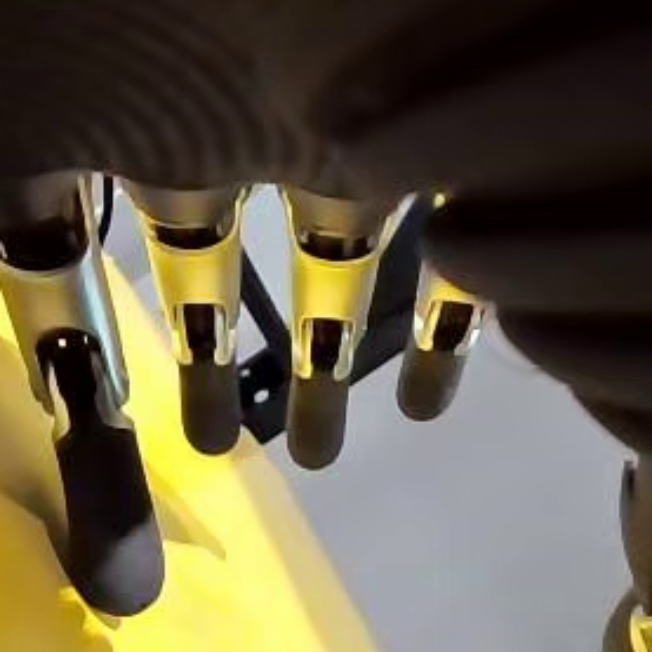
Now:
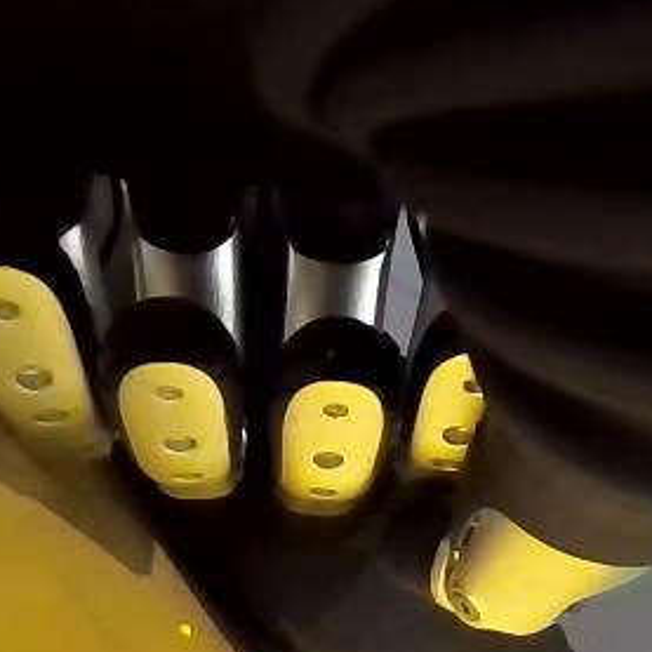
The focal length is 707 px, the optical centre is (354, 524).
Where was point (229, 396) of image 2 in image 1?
moved
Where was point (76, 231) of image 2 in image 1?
moved
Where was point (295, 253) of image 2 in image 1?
moved
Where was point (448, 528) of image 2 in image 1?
on the gripper
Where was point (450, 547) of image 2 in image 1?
on the gripper
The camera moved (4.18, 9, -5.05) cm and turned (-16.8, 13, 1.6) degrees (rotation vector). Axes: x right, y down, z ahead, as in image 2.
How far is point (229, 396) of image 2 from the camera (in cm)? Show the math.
In image 1: it moved, so can't triangulate
Depth by eye ≈ 9.2 cm
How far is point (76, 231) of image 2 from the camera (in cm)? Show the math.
In image 1: it moved, so can't triangulate
Depth by eye ≈ 8.1 cm
